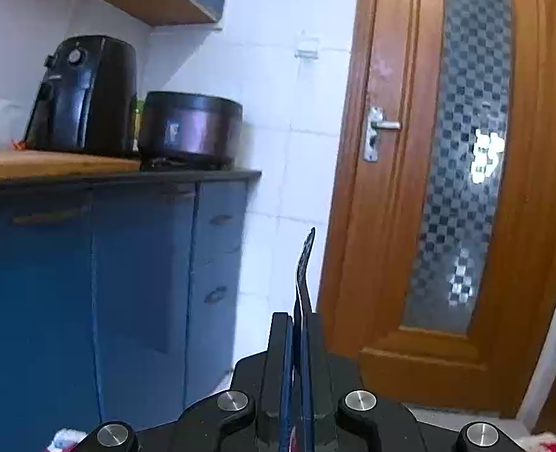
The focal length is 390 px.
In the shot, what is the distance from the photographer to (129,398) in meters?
0.765

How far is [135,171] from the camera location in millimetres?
663

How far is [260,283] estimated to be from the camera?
139.6 cm

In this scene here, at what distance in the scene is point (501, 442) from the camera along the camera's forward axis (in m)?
0.058

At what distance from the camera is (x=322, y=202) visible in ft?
4.264

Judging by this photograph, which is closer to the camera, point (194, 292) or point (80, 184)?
point (80, 184)

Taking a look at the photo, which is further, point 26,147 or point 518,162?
point 518,162

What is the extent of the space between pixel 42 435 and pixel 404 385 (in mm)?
1208

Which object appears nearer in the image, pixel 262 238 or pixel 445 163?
pixel 445 163

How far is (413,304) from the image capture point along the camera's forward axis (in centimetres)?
126.5

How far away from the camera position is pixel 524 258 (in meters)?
1.131

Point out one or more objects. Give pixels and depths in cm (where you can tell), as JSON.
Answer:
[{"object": "cooker", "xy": [189, 128], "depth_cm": 104.9}, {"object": "wooden door", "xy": [471, 157], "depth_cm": 115.1}, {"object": "flat metal utensil", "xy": [304, 282]}, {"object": "black air fryer", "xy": [81, 94], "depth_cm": 72.8}]

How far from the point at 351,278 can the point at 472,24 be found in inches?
39.04

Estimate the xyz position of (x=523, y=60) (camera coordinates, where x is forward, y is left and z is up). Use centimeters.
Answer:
(104.3, -82.9, 56.8)

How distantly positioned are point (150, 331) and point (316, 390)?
32.90 inches

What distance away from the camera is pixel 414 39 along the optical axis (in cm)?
113.7

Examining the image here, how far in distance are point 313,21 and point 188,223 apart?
82.7cm

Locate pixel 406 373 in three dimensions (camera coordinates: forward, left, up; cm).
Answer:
(129.1, -46.3, -54.0)
